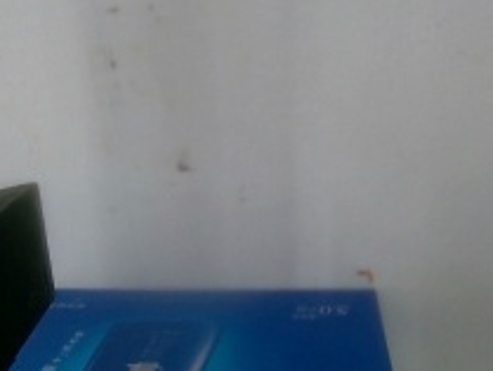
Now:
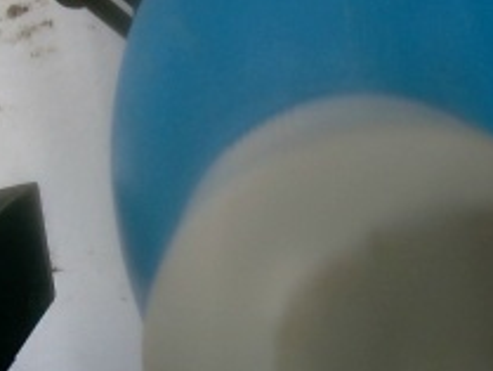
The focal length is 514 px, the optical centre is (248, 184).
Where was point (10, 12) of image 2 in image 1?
out of view
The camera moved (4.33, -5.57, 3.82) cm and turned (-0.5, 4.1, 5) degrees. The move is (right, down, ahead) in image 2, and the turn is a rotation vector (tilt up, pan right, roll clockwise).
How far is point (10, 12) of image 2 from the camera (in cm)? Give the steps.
In image 1: out of view, so can't triangulate
Depth by eye ≈ 24.7 cm
